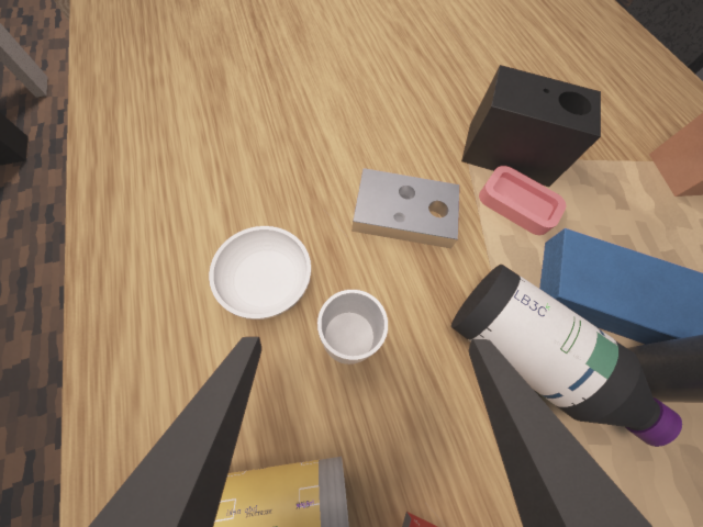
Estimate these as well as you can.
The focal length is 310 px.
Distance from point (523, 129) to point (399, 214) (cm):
14
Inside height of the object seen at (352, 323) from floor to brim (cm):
5
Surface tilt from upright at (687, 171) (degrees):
0
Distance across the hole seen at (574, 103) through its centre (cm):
3
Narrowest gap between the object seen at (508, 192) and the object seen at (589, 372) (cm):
8
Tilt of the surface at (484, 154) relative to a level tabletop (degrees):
90
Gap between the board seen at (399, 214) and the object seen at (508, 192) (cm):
3
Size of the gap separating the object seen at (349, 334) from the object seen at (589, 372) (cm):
6
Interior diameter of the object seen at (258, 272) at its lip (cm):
8
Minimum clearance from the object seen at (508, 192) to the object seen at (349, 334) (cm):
17
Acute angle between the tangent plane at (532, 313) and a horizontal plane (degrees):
6
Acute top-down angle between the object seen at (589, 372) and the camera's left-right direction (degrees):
39
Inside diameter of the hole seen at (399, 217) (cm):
1
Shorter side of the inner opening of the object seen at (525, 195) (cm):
3
